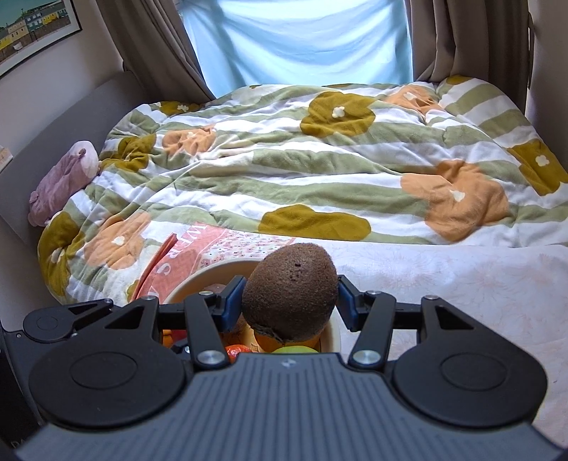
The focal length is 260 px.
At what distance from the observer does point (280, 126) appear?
87.8cm

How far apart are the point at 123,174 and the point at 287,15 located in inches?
42.19

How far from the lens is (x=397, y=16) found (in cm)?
91.2

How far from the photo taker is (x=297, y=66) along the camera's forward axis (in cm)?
124.2

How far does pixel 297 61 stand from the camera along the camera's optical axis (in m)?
1.224

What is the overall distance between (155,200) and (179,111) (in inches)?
26.61

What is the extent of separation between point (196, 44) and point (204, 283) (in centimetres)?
150.8

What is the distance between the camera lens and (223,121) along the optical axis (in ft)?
3.366

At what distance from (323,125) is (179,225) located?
0.544 meters

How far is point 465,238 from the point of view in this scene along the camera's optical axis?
0.470m

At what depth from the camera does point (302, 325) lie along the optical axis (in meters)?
0.109

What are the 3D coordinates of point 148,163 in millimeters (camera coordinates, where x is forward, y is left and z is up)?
(904, 530, 210)

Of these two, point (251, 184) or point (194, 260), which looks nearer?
point (194, 260)

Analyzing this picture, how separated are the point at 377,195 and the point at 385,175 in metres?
0.075

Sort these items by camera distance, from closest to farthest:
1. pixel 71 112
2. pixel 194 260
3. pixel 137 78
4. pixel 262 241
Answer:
pixel 194 260, pixel 262 241, pixel 71 112, pixel 137 78

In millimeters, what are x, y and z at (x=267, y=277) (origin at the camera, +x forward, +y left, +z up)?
(117, 9, -27)

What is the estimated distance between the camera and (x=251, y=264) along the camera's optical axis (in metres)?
0.280

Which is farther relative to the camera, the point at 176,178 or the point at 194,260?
the point at 176,178

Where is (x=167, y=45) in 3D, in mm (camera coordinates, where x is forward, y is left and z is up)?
(1077, 636, 914)

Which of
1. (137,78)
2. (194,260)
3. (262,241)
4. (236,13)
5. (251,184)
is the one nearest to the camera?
(194,260)

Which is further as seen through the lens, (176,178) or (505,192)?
(176,178)

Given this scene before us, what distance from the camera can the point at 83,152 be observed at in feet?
2.551

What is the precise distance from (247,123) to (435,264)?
33.91 inches
